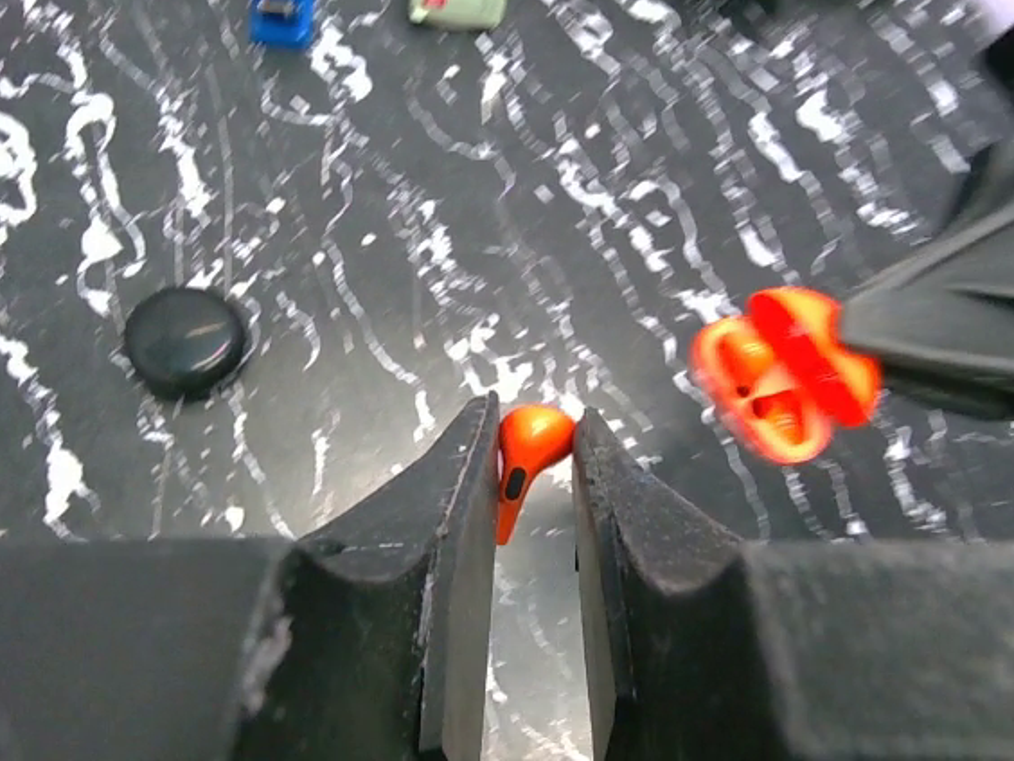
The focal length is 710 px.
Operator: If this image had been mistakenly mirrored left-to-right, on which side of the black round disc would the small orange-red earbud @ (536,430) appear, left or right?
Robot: left
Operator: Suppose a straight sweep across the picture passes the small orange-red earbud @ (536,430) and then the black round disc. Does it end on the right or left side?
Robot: left
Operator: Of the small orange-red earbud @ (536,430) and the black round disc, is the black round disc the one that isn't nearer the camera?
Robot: yes
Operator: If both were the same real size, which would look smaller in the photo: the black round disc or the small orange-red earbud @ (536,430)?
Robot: the black round disc
